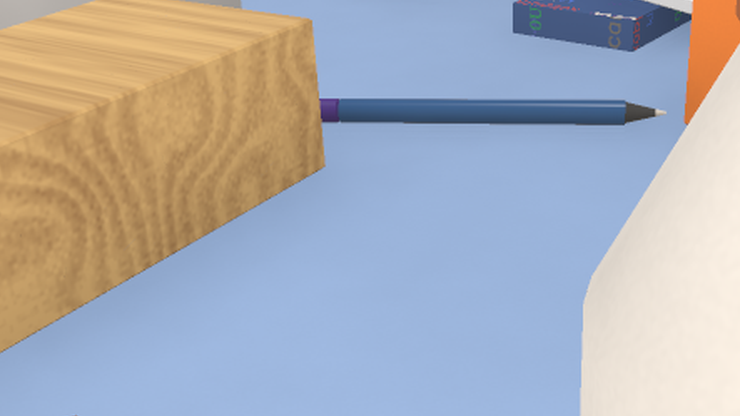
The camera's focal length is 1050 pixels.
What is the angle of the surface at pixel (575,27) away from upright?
About 0°
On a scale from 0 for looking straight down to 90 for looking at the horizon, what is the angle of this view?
About 65°
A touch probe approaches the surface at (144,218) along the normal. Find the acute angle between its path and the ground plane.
About 0°
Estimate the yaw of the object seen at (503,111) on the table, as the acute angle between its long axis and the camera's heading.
About 77°
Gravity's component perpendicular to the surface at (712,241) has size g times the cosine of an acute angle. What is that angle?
About 64°
